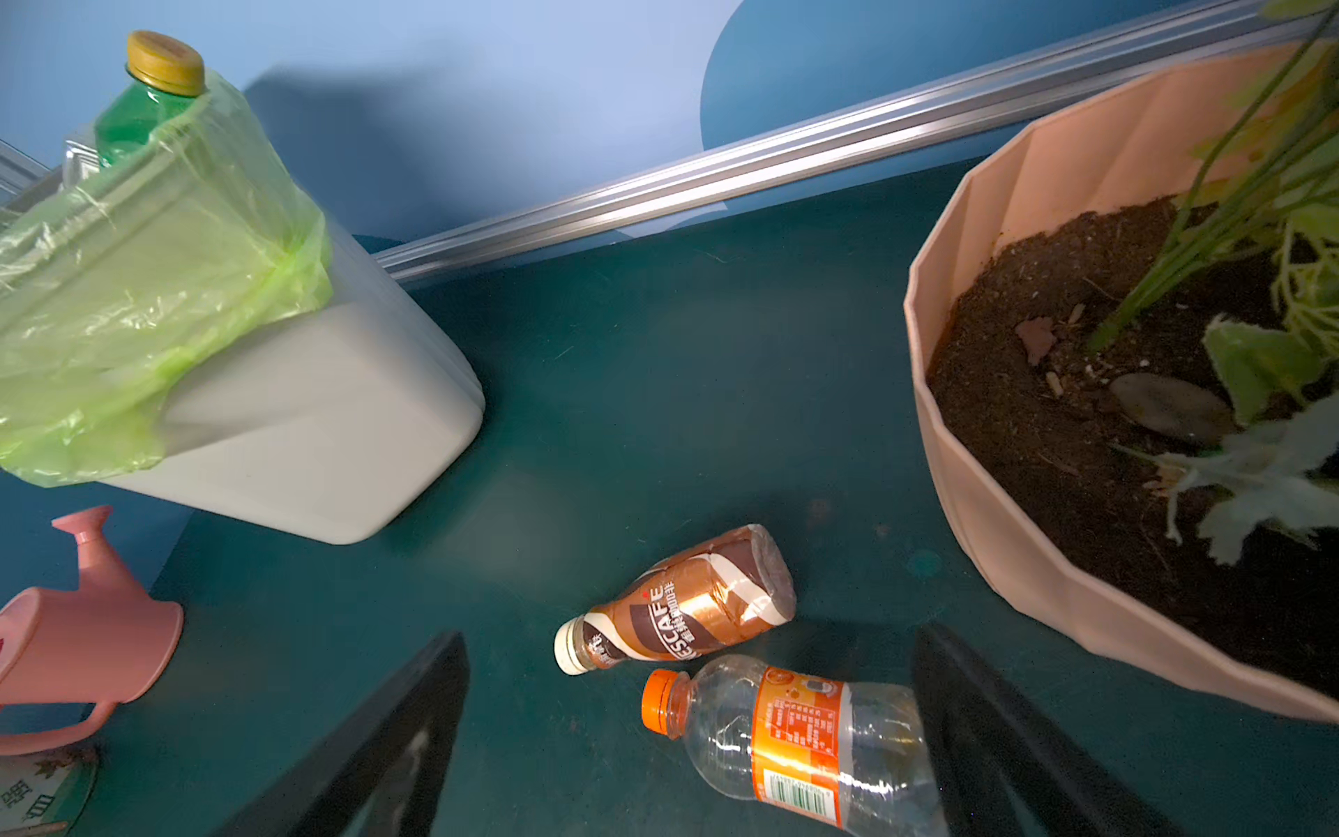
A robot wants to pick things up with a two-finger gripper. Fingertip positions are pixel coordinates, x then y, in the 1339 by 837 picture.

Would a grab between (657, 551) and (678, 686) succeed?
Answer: Yes

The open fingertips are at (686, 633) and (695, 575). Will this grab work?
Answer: No

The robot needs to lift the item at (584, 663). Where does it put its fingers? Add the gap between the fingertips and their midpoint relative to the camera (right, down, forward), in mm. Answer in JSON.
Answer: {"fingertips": [[652, 555], [677, 686]], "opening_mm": 76, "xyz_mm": [-4, 135, 300]}

